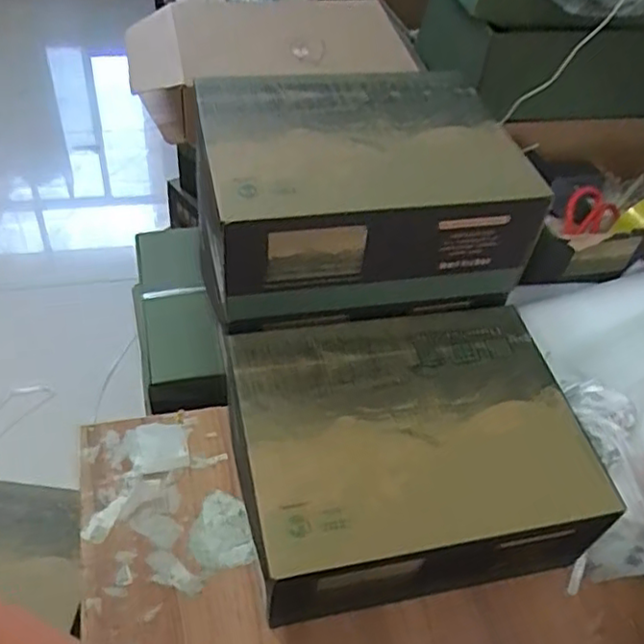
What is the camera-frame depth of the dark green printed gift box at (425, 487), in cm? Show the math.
Edge pixels: (239, 484), (575, 414)
Real span parallel to the image plane ≈ 35.3 cm
Span in the image = √((575 − 239)² + (484 − 414)²) = 343 px
Focal length ≈ 660 px
Depth = focal length × real span ÷ span in the image = 660 × 35.3 ÷ 343 = 67.9 cm
